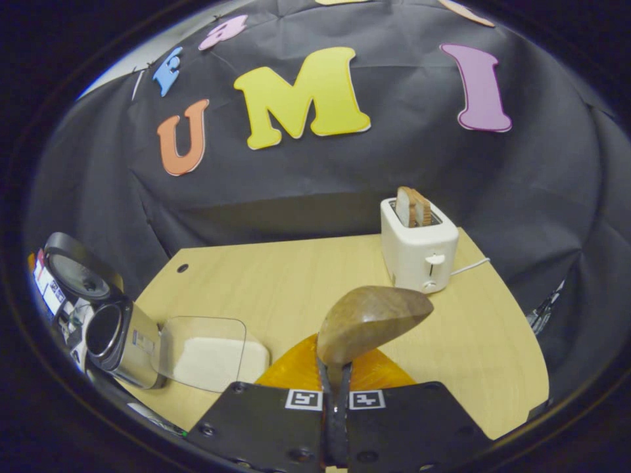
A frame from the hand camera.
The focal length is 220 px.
The Euclidean distance from the pale wooden table seen at column 283, row 276 to the spot at column 327, row 190 measures 28.0 cm.
The Euclidean distance from the spot at column 236, row 154 to the spot at column 323, row 142 measures 27.6 cm.
The vector from the spot at column 266, row 237 to the spot at column 237, row 388 has a length of 69.2 cm.
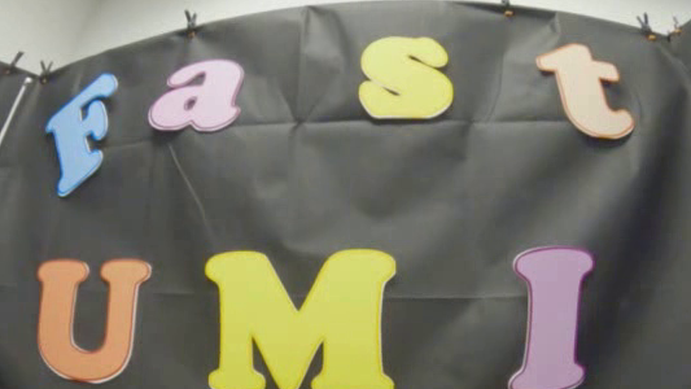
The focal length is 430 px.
The Euclidean distance from the spot at column 415, row 287 to the spot at column 590, row 62 measures 75.9 cm.
The Euclidean distance from the spot at column 560, row 180 to the spot at column 241, row 84 measures 73.1 cm.
The vector from the spot at column 43, row 294 to the spot at column 140, row 322 has a length of 31.6 cm.
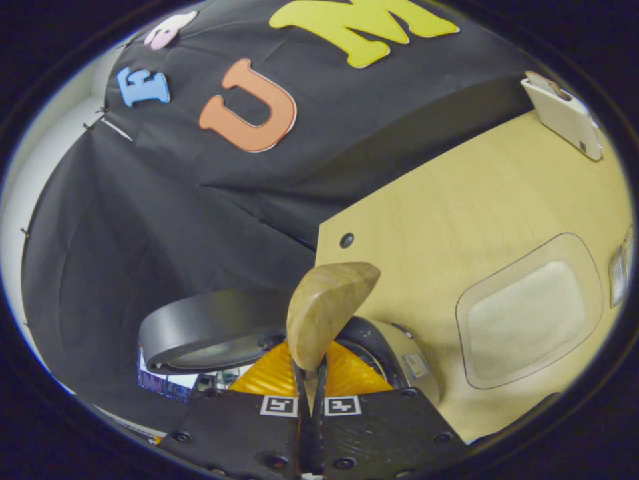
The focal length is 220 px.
The Euclidean distance from the table seen at column 450, row 220 to the spot at column 456, row 131 measures 29.4 cm.
The Euclidean distance from the spot at column 316, row 341 to the spot at column 373, row 110 measures 57.8 cm.
The vector from the spot at column 434, row 240 to the spot at column 419, row 151 has a length of 31.1 cm.
